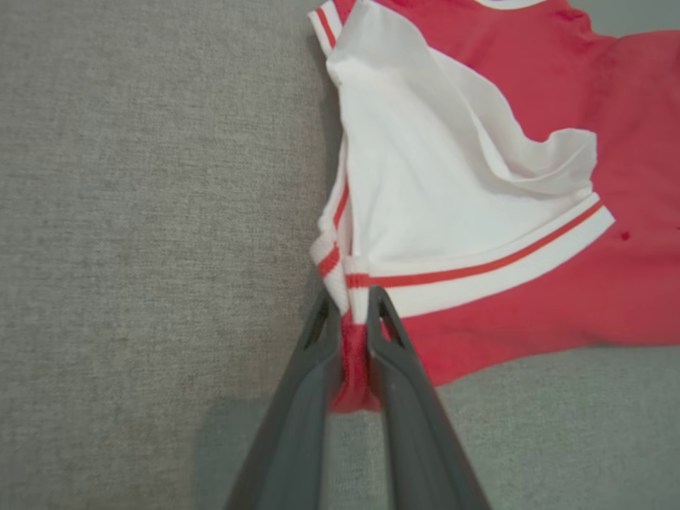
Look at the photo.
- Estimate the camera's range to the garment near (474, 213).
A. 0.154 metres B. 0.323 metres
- A
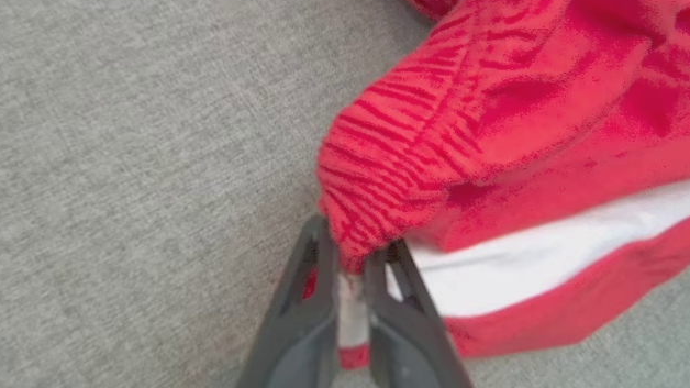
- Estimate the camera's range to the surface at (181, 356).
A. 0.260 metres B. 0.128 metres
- B
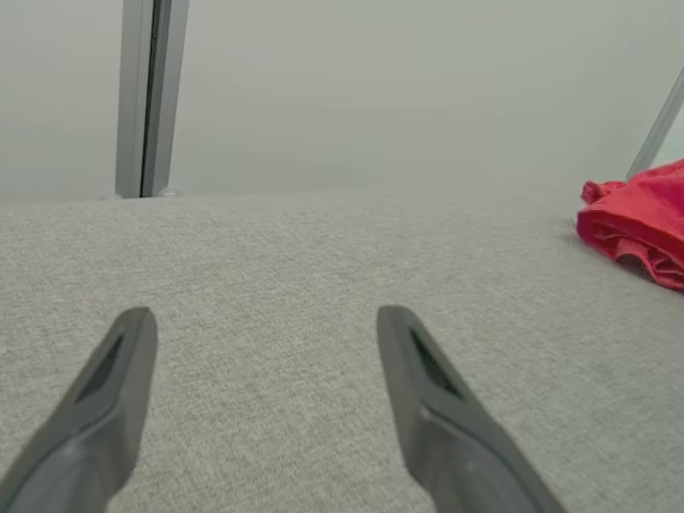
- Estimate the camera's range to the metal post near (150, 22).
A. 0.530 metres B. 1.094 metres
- A
